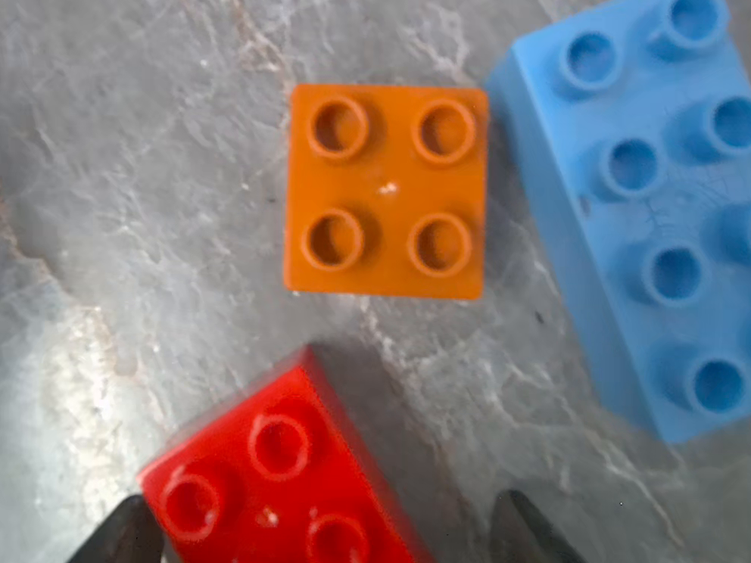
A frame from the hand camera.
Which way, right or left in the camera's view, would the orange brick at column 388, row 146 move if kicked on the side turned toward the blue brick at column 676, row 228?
left
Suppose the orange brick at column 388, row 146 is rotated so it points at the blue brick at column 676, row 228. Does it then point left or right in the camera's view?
right
